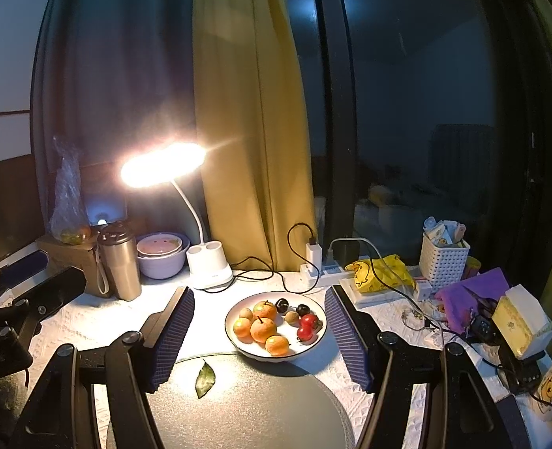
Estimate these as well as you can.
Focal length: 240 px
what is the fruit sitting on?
A white plate with a dark rim

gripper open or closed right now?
Open

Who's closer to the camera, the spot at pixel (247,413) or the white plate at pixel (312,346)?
spot at pixel (247,413)

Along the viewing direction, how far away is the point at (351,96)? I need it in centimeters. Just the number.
51.3

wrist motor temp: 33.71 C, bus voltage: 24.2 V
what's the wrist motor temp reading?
The wrist motor temp is 33.71 C.

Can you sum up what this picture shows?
A robot gripper faces a cluttered table by a dark window, with a lit desk lamp, a plate of fruit, a leaf and some containers around it.

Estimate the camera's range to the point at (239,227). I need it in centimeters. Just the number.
58.0

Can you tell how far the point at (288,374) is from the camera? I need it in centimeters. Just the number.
31.5

